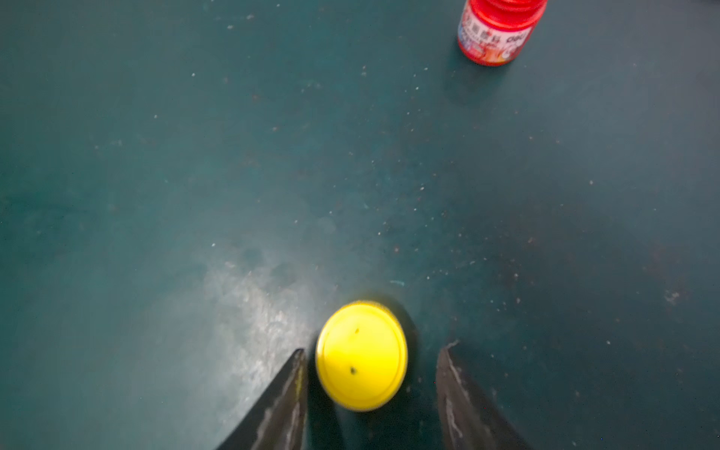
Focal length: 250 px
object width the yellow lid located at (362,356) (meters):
0.03
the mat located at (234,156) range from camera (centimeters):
12
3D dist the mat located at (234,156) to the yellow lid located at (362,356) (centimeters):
10
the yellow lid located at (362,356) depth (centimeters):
9
